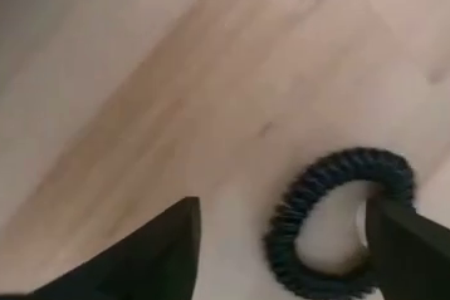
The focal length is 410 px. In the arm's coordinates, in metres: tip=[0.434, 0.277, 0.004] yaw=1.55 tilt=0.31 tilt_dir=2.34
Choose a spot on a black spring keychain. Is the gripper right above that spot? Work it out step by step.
Black spring keychain: pixel (358, 163)
Spot straight below the gripper: (283, 215)
Error right in the picture ≈ 0.021 m
Error up in the picture ≈ 0.013 m
Picture right, in the arm's axes = (cos(yaw), sin(yaw)) = (cos(1.55), sin(1.55)) = (0.021, 1.000)
Picture up, in the arm's axes = (-sin(yaw), cos(yaw)) = (-1.000, 0.021)
Move = error right × picture right + error up × picture up = 0.021 × (0.021, 1.000) + 0.013 × (-1.000, 0.021) = (-0.013, 0.021) m
Goal = tip + move = (0.434, 0.277) + (-0.013, 0.021) = (0.421, 0.298) m
Length of the move = √((-0.013)² + 0.021²) = 0.025 m
Lined up (within 0.02 m)? 0.025 ≥ 0.02, so no
